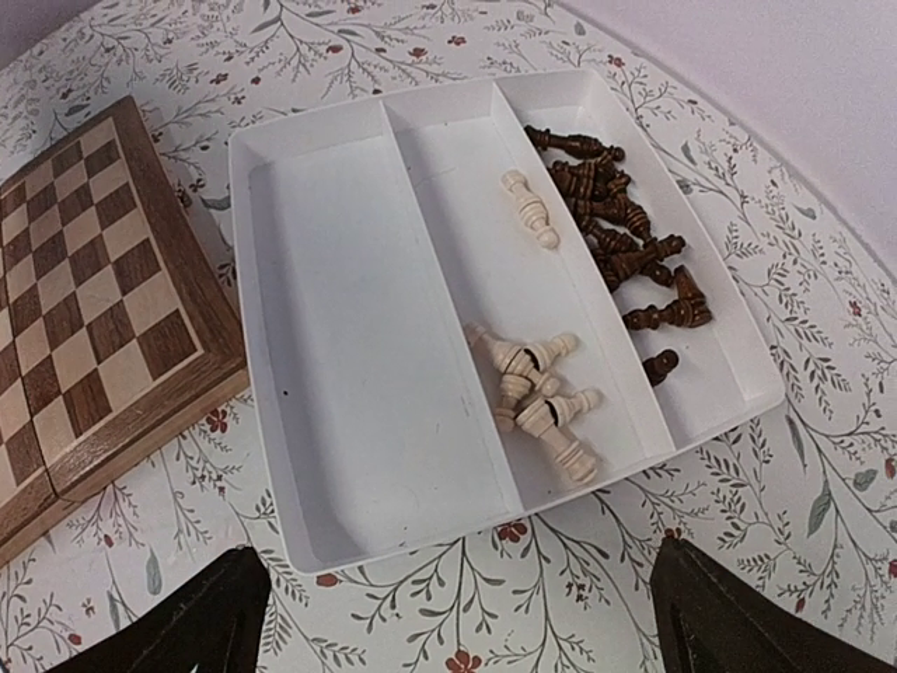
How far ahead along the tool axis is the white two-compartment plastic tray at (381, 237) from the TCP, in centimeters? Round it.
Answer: 22 centimeters
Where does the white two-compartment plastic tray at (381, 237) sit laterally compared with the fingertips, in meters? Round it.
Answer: 0.04 meters left
